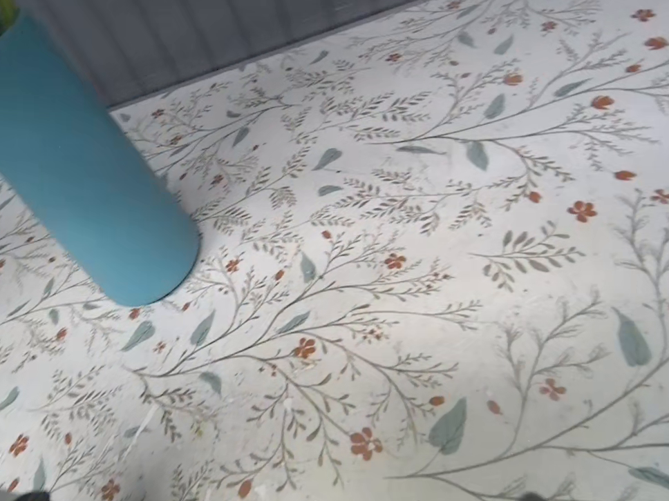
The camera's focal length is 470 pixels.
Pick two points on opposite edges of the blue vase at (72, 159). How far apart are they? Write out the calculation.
True span ≈ 7.9 cm
Opposite edges: (24, 200), (115, 124)
Span in the image = sqrt((115 - 24)^2 + (200 - 124)^2) = 119 px
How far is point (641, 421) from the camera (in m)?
0.238
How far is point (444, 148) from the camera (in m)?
0.394
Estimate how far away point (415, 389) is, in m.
0.288
